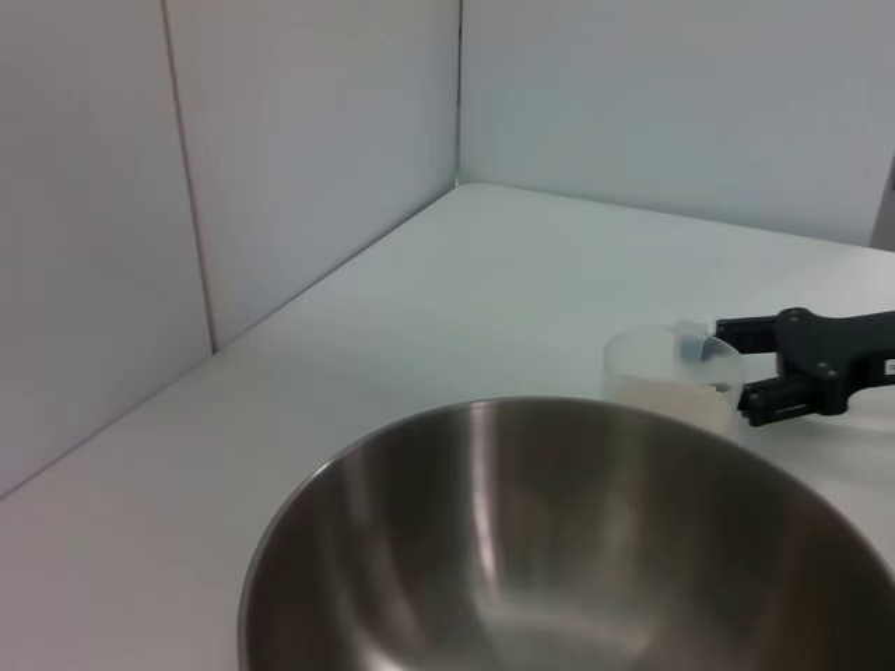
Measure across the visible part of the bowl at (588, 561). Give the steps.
Actual size ≈ 22.0 cm
Edge pixels: (265, 534), (860, 534)
Size in the image = 860 - 265 = 595 px
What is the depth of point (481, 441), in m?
0.386
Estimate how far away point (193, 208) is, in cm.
54.1
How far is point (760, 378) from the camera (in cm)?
56.2
